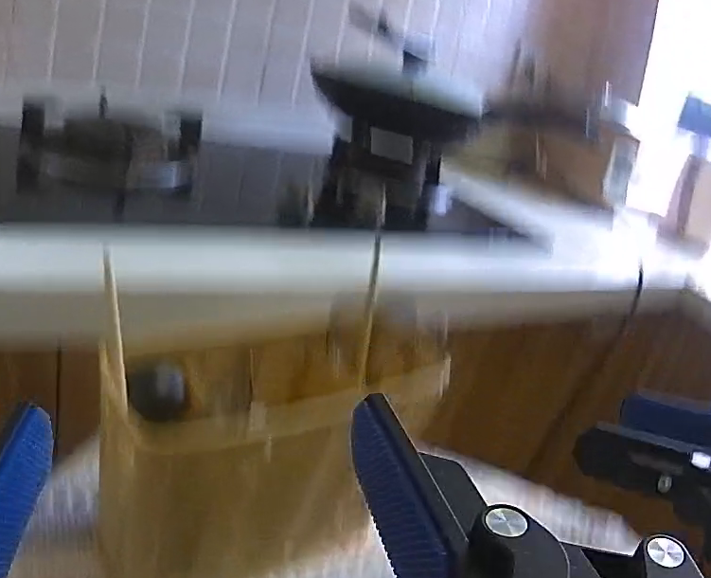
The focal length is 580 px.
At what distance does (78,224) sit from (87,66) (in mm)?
501

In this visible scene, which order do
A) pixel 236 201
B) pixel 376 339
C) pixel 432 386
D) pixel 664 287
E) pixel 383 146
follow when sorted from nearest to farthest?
1. pixel 432 386
2. pixel 376 339
3. pixel 236 201
4. pixel 383 146
5. pixel 664 287

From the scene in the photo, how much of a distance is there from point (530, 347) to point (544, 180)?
0.605 metres

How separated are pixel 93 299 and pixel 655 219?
145.7 cm

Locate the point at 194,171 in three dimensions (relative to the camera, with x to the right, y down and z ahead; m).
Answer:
(-0.193, -0.144, 0.678)

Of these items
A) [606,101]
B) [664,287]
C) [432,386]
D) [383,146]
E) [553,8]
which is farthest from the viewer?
[553,8]

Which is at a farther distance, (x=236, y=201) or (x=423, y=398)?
(x=236, y=201)

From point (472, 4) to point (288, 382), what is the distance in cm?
109.8

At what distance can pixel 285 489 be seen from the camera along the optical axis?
0.283 meters

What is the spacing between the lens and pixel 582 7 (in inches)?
53.22

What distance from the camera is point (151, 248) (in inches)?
17.60

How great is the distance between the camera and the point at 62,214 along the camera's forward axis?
453mm

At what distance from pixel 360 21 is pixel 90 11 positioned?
19.87 inches

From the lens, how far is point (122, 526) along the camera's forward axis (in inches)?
9.83

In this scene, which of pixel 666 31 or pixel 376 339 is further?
pixel 666 31

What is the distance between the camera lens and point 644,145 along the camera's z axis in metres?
1.200

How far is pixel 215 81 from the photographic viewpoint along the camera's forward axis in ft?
3.071

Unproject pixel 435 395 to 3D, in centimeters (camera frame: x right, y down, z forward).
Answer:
(4.8, 6.0, 32.9)

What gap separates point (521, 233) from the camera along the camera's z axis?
839mm

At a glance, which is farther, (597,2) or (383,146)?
(597,2)

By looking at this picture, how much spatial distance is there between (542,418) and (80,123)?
79.7cm

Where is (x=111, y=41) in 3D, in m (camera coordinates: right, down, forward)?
(-0.371, -0.398, 0.805)

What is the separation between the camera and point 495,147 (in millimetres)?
1360
